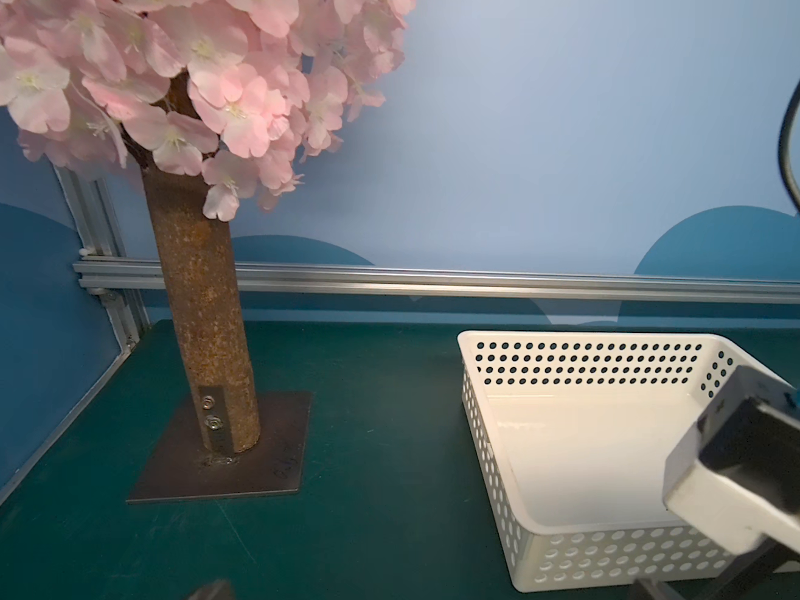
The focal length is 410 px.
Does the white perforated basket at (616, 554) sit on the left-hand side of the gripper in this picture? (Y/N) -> N.
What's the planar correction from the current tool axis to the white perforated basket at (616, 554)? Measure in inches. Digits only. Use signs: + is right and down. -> 5, 6
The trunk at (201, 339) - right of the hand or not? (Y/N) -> N.
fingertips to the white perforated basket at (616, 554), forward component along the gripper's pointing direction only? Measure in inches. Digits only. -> 5
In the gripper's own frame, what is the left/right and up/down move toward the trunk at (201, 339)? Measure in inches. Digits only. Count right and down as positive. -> -7, 2
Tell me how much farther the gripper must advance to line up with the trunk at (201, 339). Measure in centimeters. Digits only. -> 23
